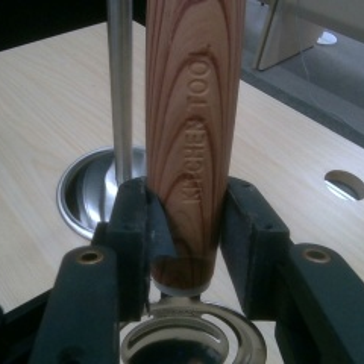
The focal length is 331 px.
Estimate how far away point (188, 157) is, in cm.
8.7
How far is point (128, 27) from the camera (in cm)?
23.7
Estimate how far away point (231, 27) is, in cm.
7.8
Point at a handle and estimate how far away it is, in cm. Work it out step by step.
Position in the image: (194, 129)
Edges: (146, 147), (231, 147)
Size in pixels = 231 - 146 = 85 px
Actual size ≈ 2.3 cm
Depth = focal length * actual size / size in pixels = 331 * 2.3 / 85 = 9.0 cm
